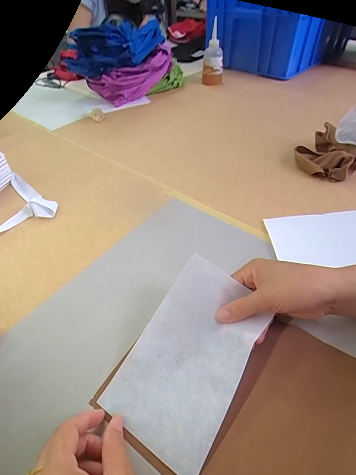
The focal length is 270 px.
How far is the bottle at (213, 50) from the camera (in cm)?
81.7
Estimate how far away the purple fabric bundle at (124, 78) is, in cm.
75.6
